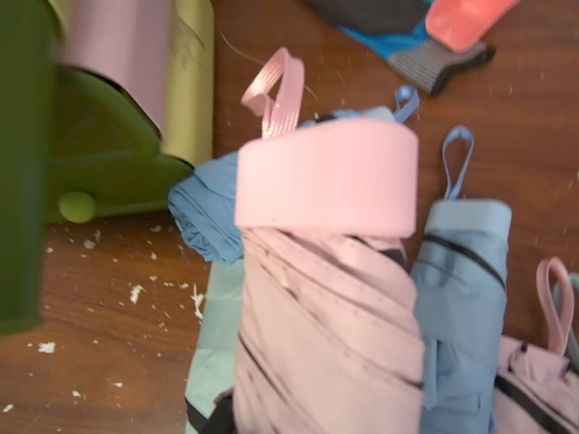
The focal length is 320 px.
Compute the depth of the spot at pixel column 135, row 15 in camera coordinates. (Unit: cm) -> Approximately 20.0 centimetres
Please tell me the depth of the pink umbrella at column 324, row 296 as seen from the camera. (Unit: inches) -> Approximately 2.4 inches
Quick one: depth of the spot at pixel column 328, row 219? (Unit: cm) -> Approximately 6.4 centimetres
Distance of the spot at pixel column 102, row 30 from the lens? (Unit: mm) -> Approximately 176 millimetres
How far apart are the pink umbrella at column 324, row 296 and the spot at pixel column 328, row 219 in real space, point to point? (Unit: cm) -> Approximately 1.4 centimetres
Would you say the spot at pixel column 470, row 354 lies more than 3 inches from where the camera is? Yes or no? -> Yes
